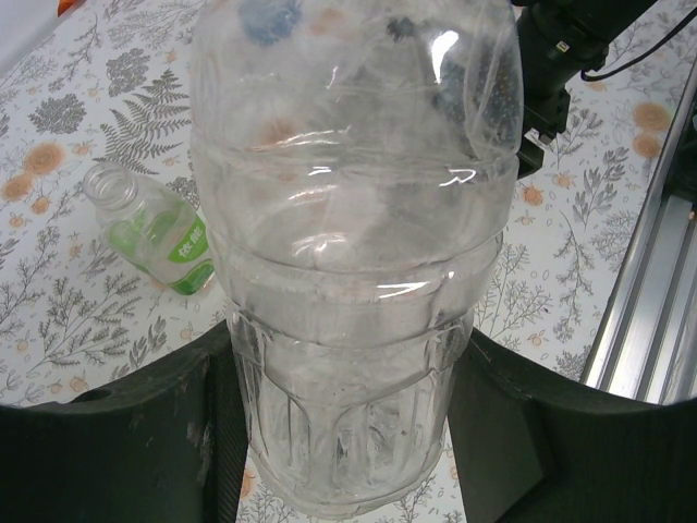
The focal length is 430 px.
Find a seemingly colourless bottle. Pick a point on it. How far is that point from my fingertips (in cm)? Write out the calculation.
Where the fingertips would meet: pixel (347, 316), depth ≈ 14.9 cm
Seemingly colourless bottle: pixel (154, 228), depth ≈ 29.0 cm
Ahead = object depth − fingertip depth = 29.0 − 14.9 = 14.1 cm
Right of the fingertips ≈ -13.1 cm
Down from the fingertips ≈ -4.2 cm
Distance = √(ahead² + right² + down²) = √(14.1² + (-13.1)² + (-4.2)²) = 19.7 cm
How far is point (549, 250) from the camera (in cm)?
40.6
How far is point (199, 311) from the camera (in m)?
0.391
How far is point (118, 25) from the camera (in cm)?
52.9
